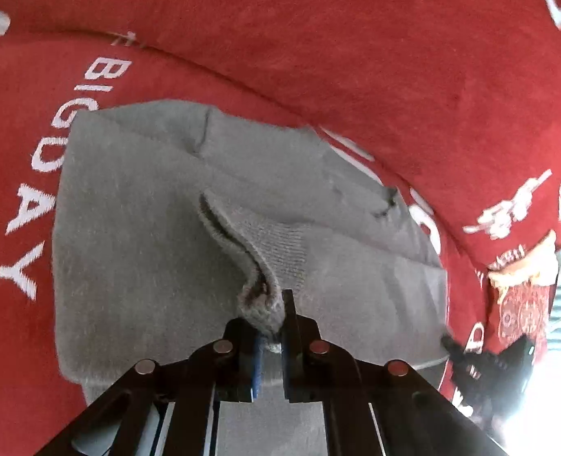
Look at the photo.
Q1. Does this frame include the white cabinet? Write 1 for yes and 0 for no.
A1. 0

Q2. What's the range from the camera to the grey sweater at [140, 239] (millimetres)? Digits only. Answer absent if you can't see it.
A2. 126

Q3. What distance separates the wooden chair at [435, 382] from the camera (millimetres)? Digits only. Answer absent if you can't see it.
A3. absent

